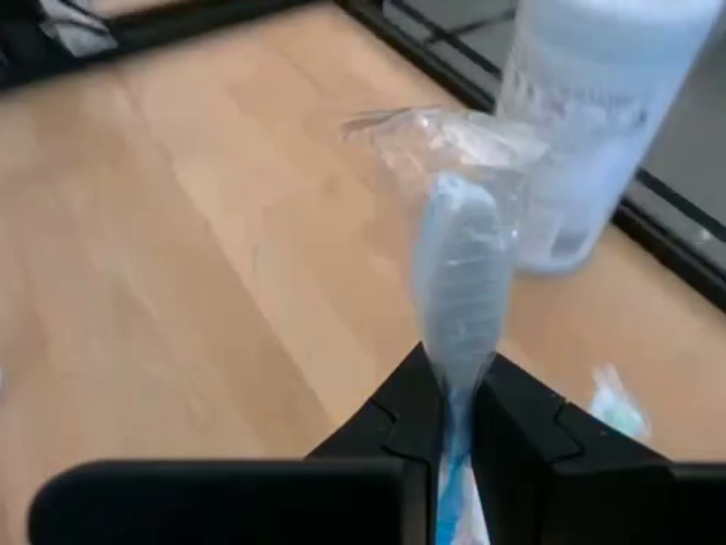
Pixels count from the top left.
**At what distance from the camera does the spot at pixel (690, 162) appear?
[1] 94.1 cm [2] 173.6 cm [3] 590.2 cm [4] 320.0 cm**
[2] 173.6 cm

**Give an estimate of the distance between the spot at pixel (350, 479) and the wrapped toothbrush located at (456, 288).
[1] 5.4 cm [2] 11.1 cm**
[1] 5.4 cm

**Let me know the depth of the spot at pixel (480, 409).
[1] 8.3 cm [2] 17.5 cm [3] 4.0 cm [4] 1.9 cm**
[1] 8.3 cm

**Is the wrapped toothbrush located at (456, 288) nearer the camera than the spot at pixel (350, 479), or is it the reverse?
[1] the spot at pixel (350, 479) [2] the wrapped toothbrush located at (456, 288)**
[1] the spot at pixel (350, 479)

**Distance of the spot at pixel (189, 262) relative to the spot at pixel (480, 409)?
[1] 36.9 cm [2] 22.4 cm**
[1] 36.9 cm

**Does the spot at pixel (177, 174) or the spot at pixel (454, 309) sit farther from the camera?
[1] the spot at pixel (177, 174) [2] the spot at pixel (454, 309)**
[1] the spot at pixel (177, 174)

**Could you estimate how far the spot at pixel (189, 262) is from the camera?
[1] 23.5 cm [2] 41.3 cm**
[2] 41.3 cm

